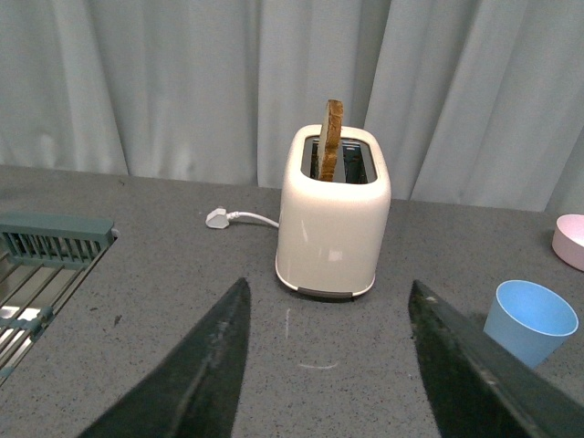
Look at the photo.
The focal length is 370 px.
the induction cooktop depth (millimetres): Not in view.
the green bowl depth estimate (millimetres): No green bowl in this image.
the metal rack distance from lens (millimetres): 582
